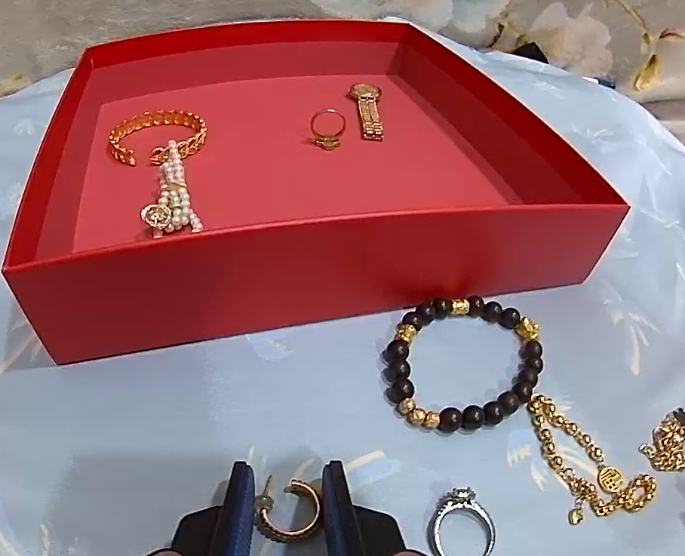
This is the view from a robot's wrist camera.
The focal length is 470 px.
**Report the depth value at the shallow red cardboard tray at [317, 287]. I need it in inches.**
6.1 inches or so.

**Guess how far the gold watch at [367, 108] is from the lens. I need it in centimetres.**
It's roughly 29.7 centimetres from the lens.

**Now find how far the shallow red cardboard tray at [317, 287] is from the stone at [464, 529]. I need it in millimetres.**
Close to 90 millimetres.

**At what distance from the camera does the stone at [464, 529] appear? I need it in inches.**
Approximately 4.6 inches.

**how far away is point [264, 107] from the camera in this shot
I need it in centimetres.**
Somewhere near 29.3 centimetres.

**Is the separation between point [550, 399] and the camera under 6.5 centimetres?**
No

